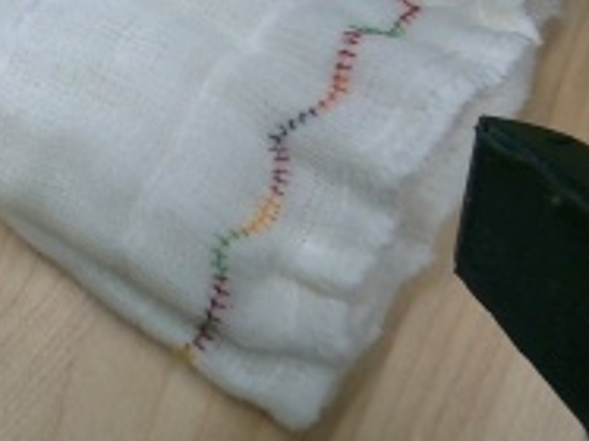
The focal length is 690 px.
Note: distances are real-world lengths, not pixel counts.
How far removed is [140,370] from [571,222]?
107 mm

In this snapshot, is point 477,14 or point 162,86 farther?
point 477,14

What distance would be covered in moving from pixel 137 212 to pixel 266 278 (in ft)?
0.103

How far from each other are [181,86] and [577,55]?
10.6cm

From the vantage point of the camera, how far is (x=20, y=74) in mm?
150

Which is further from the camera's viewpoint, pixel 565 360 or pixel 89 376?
pixel 89 376

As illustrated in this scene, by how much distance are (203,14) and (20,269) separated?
78 millimetres

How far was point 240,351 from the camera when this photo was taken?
15.3cm

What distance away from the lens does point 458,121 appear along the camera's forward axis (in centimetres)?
15.5

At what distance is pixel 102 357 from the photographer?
155 millimetres

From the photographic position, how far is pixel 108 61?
15.4 cm

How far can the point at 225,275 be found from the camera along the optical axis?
0.480 feet

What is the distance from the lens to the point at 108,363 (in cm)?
15.5

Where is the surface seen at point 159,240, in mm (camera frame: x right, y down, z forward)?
(-30, 4, 147)

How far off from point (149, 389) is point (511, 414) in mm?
76

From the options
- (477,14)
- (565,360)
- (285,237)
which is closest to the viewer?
(565,360)

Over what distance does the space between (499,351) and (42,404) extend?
0.101 m

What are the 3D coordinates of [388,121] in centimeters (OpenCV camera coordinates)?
(1.9, -2.1, 15.1)

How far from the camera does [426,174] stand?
6.10 inches

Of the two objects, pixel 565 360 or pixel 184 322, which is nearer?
pixel 565 360

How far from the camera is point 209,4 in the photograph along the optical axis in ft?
0.541

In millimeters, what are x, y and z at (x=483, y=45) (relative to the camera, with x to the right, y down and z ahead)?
(42, -40, 164)

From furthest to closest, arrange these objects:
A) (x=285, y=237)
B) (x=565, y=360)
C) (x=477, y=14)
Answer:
(x=477, y=14), (x=285, y=237), (x=565, y=360)
